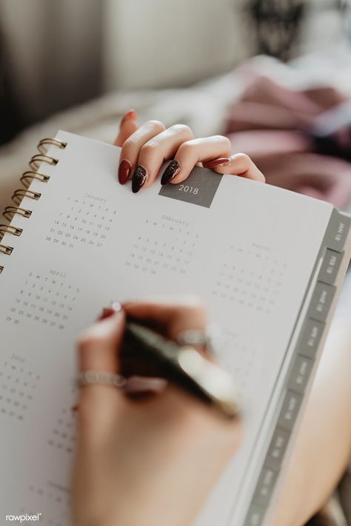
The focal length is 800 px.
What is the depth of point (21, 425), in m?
0.583
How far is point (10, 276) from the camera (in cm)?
63.2
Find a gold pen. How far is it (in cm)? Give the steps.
Pixel: (177, 366)
Edges: (124, 336), (238, 400)
Size in pixels = √((238 − 124)² + (400 − 336)²) = 131 px
Actual size ≈ 8.5 cm
Depth = focal length × actual size ÷ size in pixels = 800 × 8.5 ÷ 131 = 51.9 cm
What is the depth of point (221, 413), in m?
0.506
